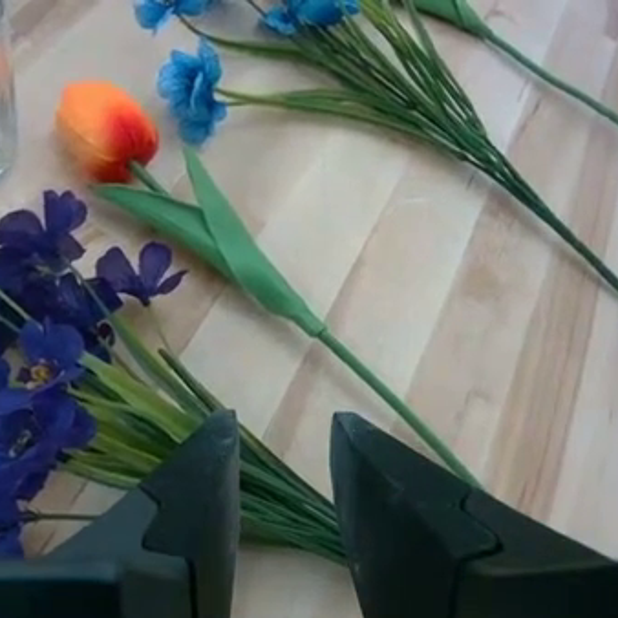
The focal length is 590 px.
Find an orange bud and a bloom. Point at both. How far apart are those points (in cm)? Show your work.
Orange bud: at (108, 134), depth ≈ 23.4 cm
Bloom: at (189, 74), depth ≈ 26.3 cm
Offset in the image plane ≈ 4.7 cm
Depth offset = 26.3 − 23.4 = 2.9 cm
Straight-line distance = √(offset in the image plane² + depth offset²) = √(4.7² + 2.9²) = 5.5 cm
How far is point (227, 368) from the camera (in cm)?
23.6
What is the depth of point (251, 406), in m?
0.232
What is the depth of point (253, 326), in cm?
24.6
